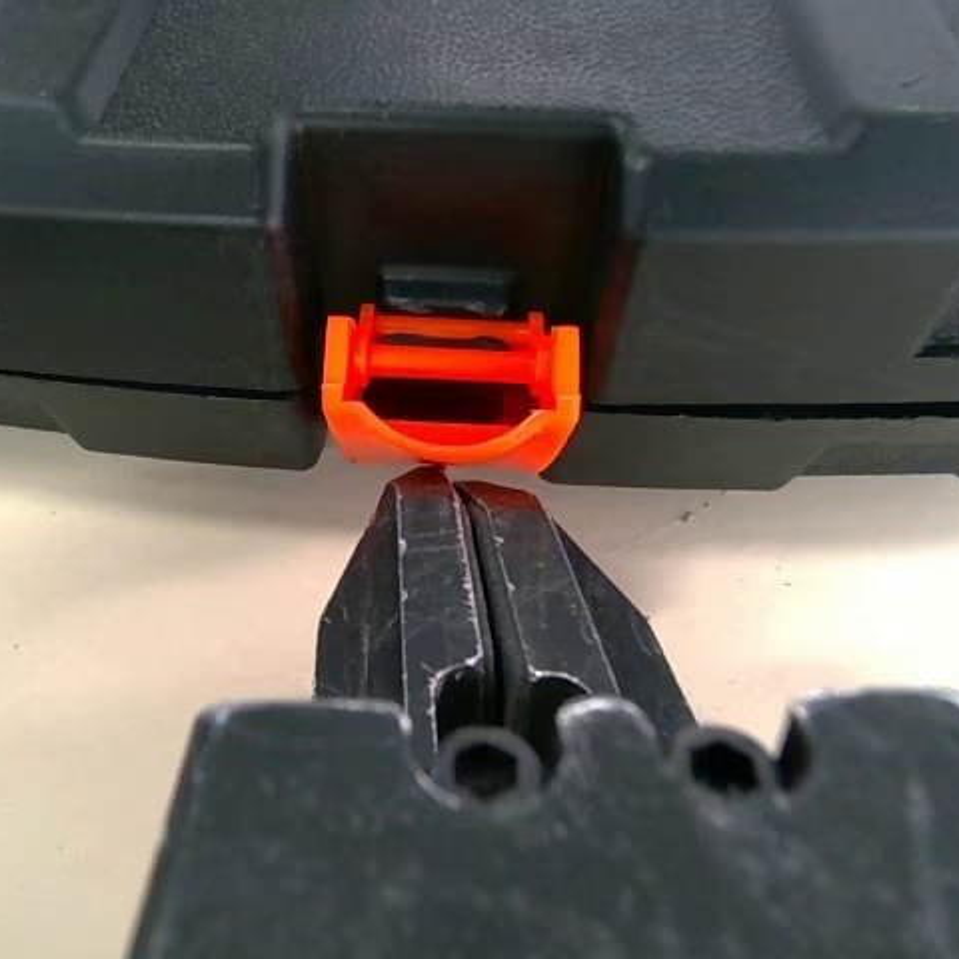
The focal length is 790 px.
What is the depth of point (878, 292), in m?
0.078
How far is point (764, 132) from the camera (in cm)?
7.4
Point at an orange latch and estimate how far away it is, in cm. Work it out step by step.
Position in the image: (508, 394)
Edges: (322, 383), (578, 393)
Size in pixels = √((578 − 322)² + (393 − 383)²) = 256 px
Physical size ≈ 2.8 cm
Depth = focal length × physical size ÷ size in pixels = 790 × 2.8 ÷ 256 = 8.6 cm
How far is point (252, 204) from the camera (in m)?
0.075
